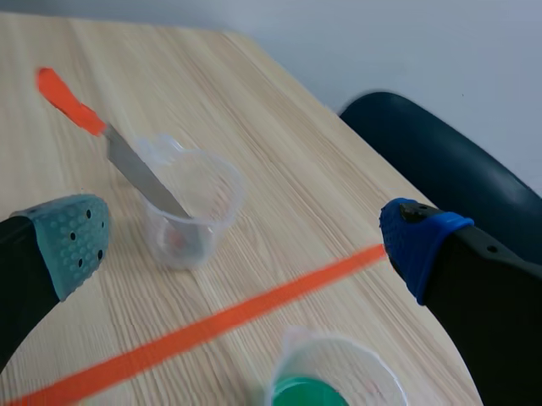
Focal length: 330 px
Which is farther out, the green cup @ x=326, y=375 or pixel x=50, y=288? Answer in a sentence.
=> The green cup @ x=326, y=375 is further away.
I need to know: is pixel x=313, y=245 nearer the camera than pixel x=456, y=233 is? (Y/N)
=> N
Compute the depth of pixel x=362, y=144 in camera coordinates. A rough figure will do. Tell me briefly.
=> Approximately 61 centimeters.
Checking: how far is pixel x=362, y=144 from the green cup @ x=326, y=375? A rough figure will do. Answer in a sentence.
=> They're about 45 centimeters apart.
